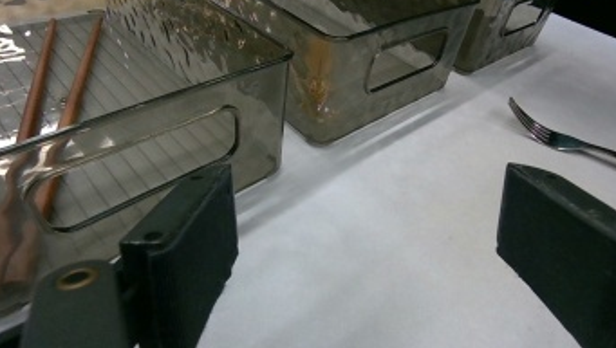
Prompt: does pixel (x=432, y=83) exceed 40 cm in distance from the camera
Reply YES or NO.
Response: NO.

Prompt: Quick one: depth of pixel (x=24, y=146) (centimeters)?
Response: Approx. 13 cm.

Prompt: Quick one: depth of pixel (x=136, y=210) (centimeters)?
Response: Approx. 17 cm.

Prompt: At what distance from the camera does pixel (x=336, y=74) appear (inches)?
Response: Approx. 9 in.

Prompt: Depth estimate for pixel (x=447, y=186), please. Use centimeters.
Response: Approx. 24 cm.

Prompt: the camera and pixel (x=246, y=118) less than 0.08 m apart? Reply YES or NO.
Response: NO.

